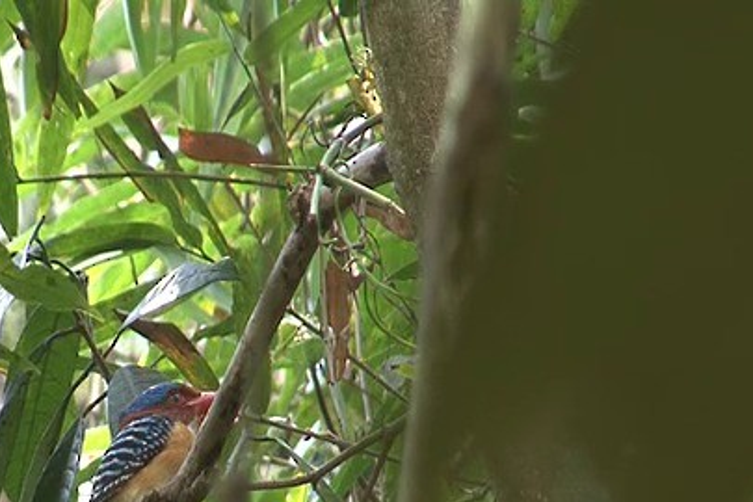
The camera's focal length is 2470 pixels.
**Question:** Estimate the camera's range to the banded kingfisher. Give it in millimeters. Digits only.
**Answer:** 2081

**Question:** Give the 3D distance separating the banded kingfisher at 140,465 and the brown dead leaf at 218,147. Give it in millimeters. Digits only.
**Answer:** 445

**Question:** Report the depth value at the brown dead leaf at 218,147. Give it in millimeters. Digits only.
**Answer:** 1700

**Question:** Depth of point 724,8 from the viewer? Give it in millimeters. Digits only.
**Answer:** 824

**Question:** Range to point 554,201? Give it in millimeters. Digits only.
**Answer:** 827

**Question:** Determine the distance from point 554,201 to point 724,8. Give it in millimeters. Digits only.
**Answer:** 85

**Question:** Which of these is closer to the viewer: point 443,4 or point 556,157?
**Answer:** point 556,157

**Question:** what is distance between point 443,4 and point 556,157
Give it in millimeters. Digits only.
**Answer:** 521

